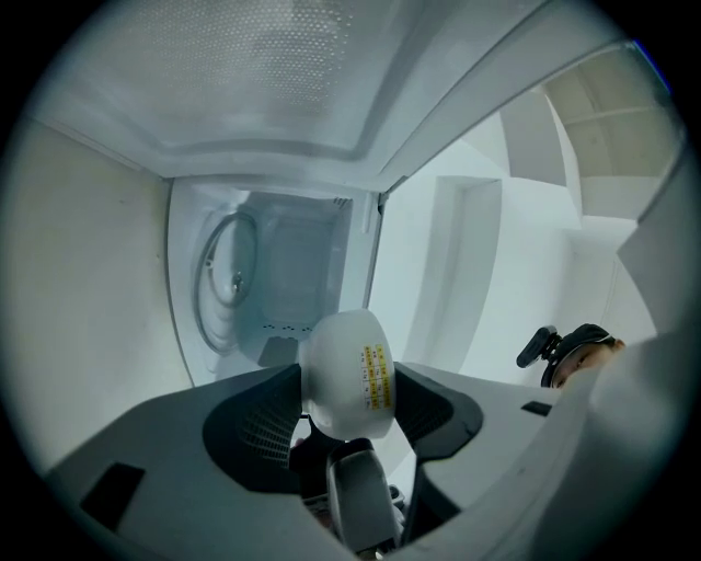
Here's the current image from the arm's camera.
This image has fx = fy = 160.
Prompt: So how far is the spot at <466, 310> from the bowl located at <349, 374>? Report lengths in millimetres.
Response: It's about 574 millimeters.

Prompt: So how far is the spot at <315, 258> from the spot at <461, 169>? Report lengths in millimetres.
Response: It's about 498 millimeters.

Prompt: So how far is the spot at <482, 289> from the spot at <382, 295>? Report lengths in millimetres.
Response: It's about 326 millimeters.

Prompt: So how far is the spot at <403, 281> from the spot at <354, 392>? Report lengths in millimetres.
Response: It's about 468 millimeters.

Prompt: Looking at this photo, is the bowl located at <349, 374> or the spot at <382, 295> farther from where the picture was taken?
Response: The spot at <382, 295> is deeper.

Prompt: What depth does the camera see the spot at <482, 289> at? Report lengths in millimetres.
Response: Looks like 444 millimeters.

